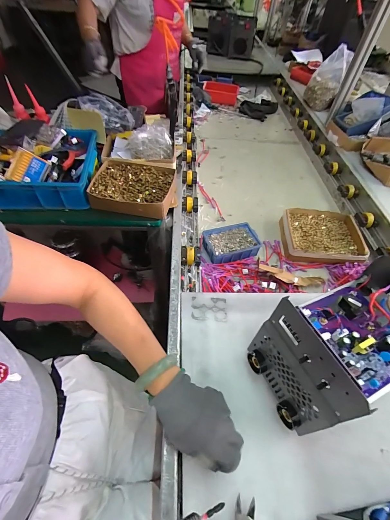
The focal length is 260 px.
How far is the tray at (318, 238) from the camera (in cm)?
77.0
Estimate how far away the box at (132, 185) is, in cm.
72.9
